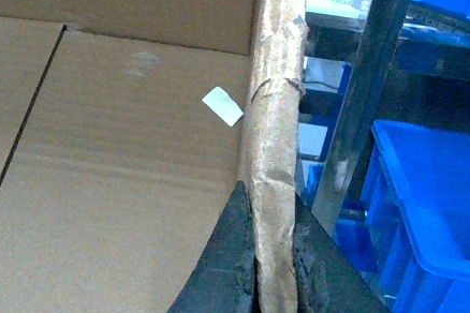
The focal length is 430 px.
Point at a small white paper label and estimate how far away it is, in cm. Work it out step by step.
Location: (222, 105)
Endpoints: (209, 92), (238, 120)
Apparent size = sqrt((238 - 209)^2 + (120 - 92)^2) = 40 px
Physical size: about 3.0 cm
Depth = focal length * physical size / apparent size = 430 * 3.0 / 40 = 32.2 cm
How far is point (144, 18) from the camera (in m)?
0.307
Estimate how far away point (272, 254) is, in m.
0.073
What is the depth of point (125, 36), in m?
0.329
